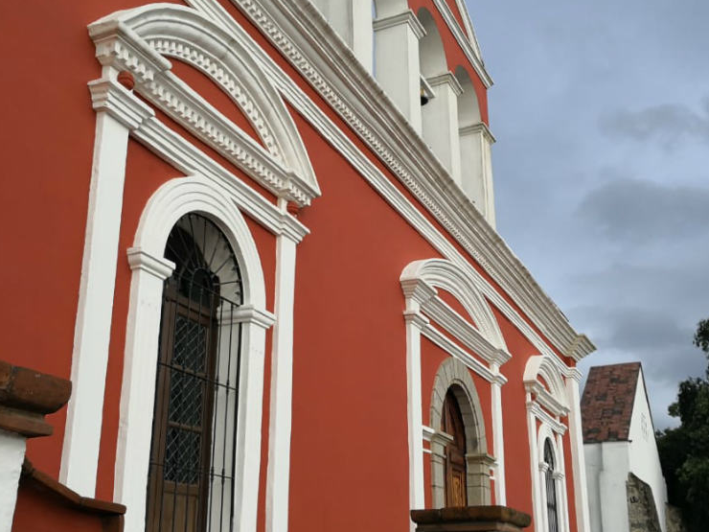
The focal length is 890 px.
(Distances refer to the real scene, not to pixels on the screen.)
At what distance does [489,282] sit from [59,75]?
21.8 ft

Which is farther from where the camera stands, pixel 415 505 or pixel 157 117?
pixel 415 505

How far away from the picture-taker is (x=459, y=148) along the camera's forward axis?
1028 cm

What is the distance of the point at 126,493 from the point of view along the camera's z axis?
12.8 feet

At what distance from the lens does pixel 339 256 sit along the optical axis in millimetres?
6338

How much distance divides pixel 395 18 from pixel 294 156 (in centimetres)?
333

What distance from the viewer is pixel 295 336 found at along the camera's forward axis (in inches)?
217

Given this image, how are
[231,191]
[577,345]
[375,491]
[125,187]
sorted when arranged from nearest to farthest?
1. [125,187]
2. [231,191]
3. [375,491]
4. [577,345]

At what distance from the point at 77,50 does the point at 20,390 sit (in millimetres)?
3053

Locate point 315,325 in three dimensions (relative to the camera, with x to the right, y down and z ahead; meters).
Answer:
(-0.25, 0.39, 5.80)

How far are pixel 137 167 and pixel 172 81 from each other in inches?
20.1

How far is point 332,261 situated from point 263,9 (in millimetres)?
1750

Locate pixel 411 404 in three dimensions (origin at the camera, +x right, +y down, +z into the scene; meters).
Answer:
(0.45, 1.11, 7.12)

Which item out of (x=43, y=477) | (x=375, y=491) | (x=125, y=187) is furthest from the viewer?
(x=375, y=491)

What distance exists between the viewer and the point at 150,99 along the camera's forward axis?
450cm

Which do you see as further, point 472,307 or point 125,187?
point 472,307

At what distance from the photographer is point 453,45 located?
10.1 metres

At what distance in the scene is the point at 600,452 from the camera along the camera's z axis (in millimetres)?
18661

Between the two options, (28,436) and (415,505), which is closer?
(28,436)

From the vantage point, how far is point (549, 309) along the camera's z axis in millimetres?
11770

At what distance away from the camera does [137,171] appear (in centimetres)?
440

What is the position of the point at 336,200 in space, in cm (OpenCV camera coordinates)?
(-13, -47, 640)

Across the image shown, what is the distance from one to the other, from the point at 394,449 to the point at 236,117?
286cm
